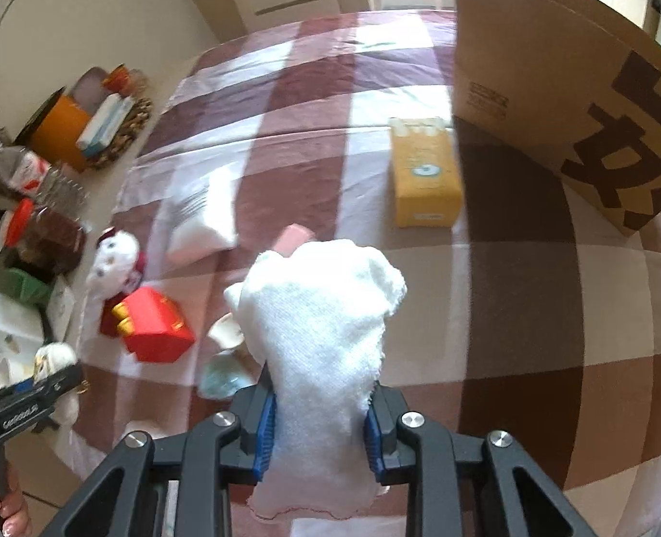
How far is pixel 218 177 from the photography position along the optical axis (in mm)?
261

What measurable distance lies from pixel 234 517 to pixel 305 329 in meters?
0.212

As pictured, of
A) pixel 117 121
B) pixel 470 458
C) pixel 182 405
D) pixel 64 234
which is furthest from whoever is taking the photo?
pixel 117 121

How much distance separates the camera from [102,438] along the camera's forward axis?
21.9cm

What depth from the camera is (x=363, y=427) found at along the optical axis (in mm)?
88

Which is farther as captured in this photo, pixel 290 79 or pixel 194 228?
pixel 290 79

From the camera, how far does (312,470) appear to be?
0.083 metres

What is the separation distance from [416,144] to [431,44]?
269 mm

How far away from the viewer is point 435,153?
0.194 m

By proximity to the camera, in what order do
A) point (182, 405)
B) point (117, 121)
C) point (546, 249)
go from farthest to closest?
1. point (117, 121)
2. point (182, 405)
3. point (546, 249)

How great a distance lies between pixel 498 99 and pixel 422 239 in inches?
5.92

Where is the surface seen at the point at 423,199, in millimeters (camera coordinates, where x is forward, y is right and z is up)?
(188, 62, 47)

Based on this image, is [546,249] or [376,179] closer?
[546,249]

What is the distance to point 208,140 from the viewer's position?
0.325 meters

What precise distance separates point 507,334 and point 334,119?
0.262 metres

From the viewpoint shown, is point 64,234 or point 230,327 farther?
point 64,234

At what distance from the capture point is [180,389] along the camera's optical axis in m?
0.221

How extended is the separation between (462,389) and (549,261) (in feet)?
0.411

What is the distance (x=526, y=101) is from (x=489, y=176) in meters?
0.079

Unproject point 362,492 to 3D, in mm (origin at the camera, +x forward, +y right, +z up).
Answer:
(84, 13, -81)

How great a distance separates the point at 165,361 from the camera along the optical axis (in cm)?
22.2

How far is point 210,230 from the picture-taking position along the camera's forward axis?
227mm

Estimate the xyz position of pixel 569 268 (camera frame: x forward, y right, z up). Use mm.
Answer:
(186, 198, 4)
